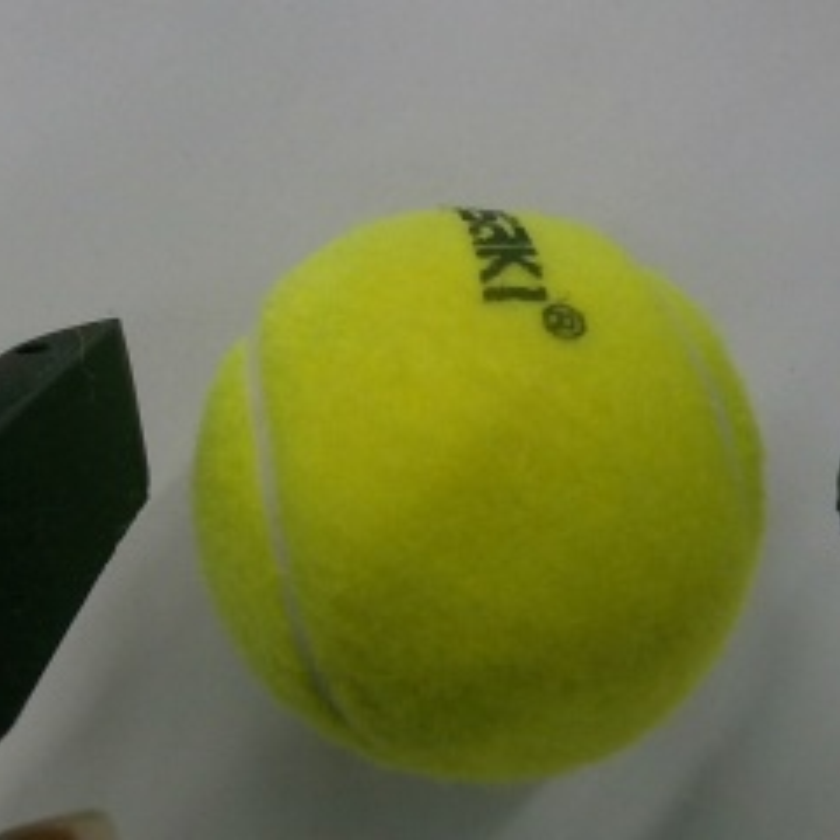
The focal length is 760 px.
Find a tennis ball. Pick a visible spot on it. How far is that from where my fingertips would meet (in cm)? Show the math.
Where the fingertips would meet: at (478, 387), depth ≈ 10.8 cm
Tennis ball: at (477, 491), depth ≈ 6.4 cm
Ahead = object depth - fingertip depth = 6.4 - 10.8 = -4.4 cm
Right of the fingertips ≈ -0.2 cm
Down from the fingertips ≈ 1.1 cm
Distance = √(ahead² + right² + down²) = √((-4.4)² + (-0.2)² + 1.1²) = 4.5 cm
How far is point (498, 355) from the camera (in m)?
0.07
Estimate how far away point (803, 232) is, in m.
0.14
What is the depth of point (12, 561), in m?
0.07
